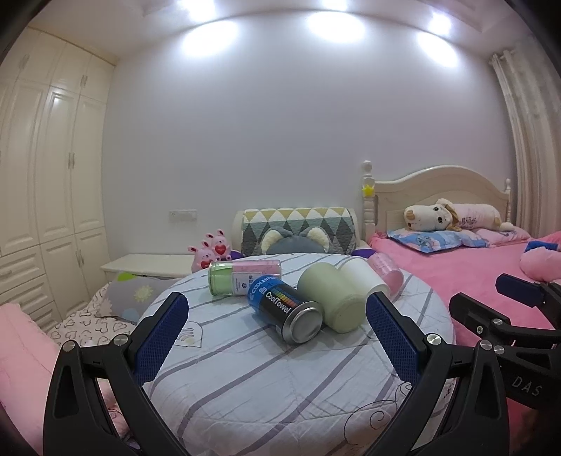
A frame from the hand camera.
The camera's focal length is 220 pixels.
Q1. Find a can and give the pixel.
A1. (286, 308)

